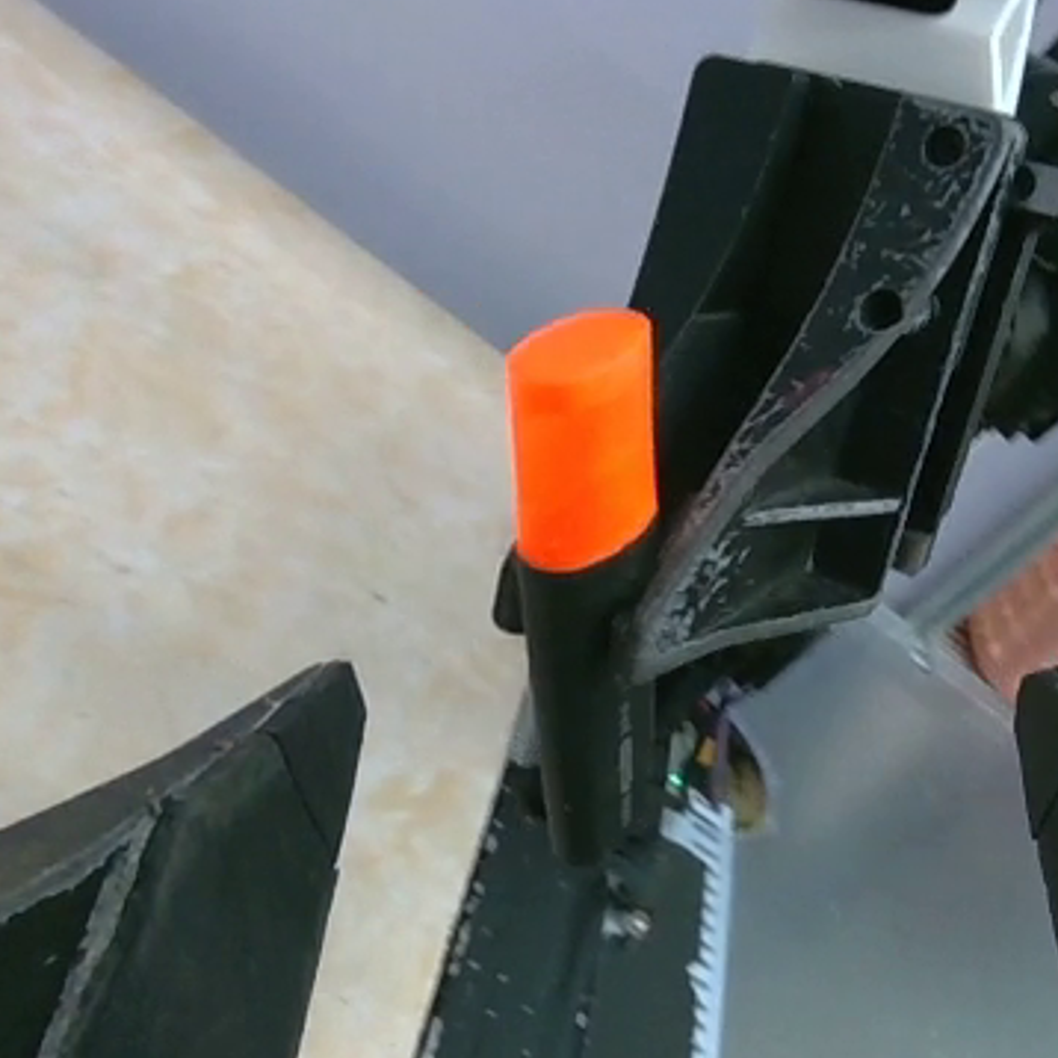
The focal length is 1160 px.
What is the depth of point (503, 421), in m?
0.72
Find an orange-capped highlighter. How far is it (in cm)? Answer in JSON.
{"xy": [583, 373], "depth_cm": 15.8}
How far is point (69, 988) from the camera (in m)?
0.08
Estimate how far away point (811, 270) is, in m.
0.23
